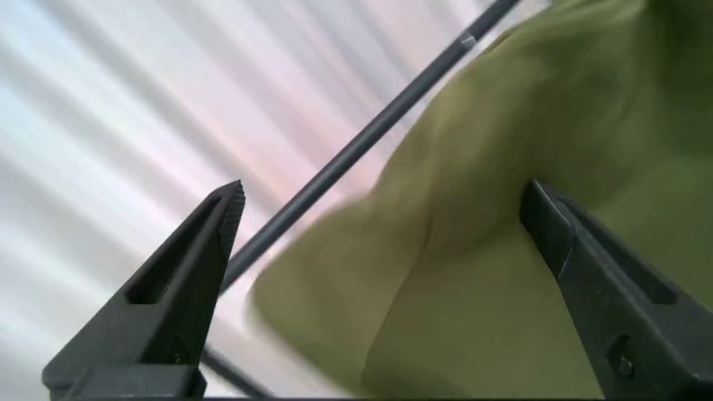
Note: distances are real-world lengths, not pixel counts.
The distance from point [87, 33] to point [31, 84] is 13.4 centimeters.
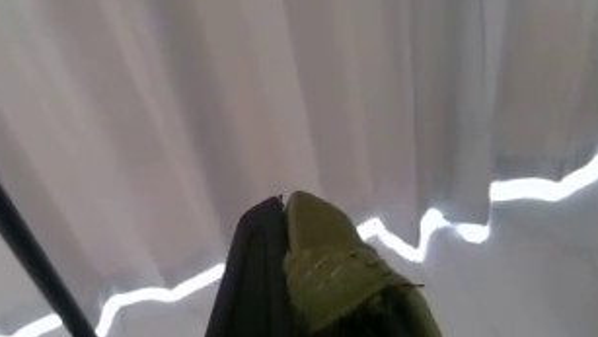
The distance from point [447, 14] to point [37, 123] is 75.5 centimeters.
